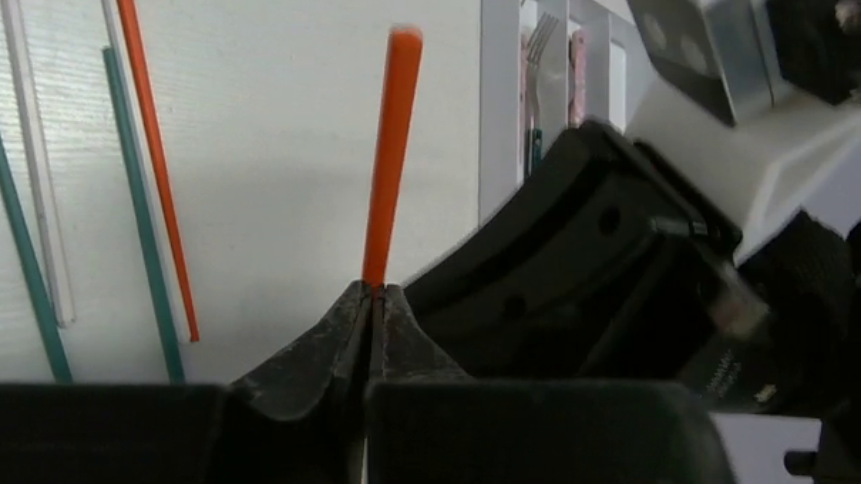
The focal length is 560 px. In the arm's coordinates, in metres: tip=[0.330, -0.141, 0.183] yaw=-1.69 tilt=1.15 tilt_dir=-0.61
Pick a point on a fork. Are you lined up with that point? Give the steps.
Fork: at (541, 40)
Where the gripper would land if lowered vertically: (135, 280)
Offset right in the picture ≈ 0.337 m
Offset up in the picture ≈ 0.207 m
Picture right, in the arm's axes = (cos(yaw), sin(yaw)) = (cos(-1.69), sin(-1.69)) = (-0.119, -0.993)
Picture up, in the arm's axes = (-sin(yaw), cos(yaw)) = (0.993, -0.119)
Move = offset right · picture right + offset up · picture up = 0.337 · (-0.119, -0.993) + 0.207 · (0.993, -0.119) = (0.165, -0.359) m
Target = tip + move = (0.330, -0.141) + (0.165, -0.359) = (0.495, -0.500) m
Length of the move = √(0.165² + (-0.359)²) = 0.395 m
Lined up (within 0.02 m)? 0.395 ≥ 0.02, so no
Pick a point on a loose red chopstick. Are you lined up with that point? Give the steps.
Loose red chopstick: at (157, 157)
Where the gripper would land if lowered vertically: (135, 280)
Offset right in the picture ≈ 0.009 m
Offset up in the picture ≈ 0.060 m
Picture right, in the arm's axes = (cos(yaw), sin(yaw)) = (cos(-1.69), sin(-1.69)) = (-0.119, -0.993)
Picture up, in the arm's axes = (-sin(yaw), cos(yaw)) = (0.993, -0.119)
Move = offset right · picture right + offset up · picture up = 0.009 · (-0.119, -0.993) + 0.060 · (0.993, -0.119) = (0.059, -0.016) m
Target = tip + move = (0.330, -0.141) + (0.059, -0.016) = (0.389, -0.157) m
Length of the move = √(0.059² + (-0.016)²) = 0.061 m
Lined up (within 0.02 m)? 0.061 ≥ 0.02, so no
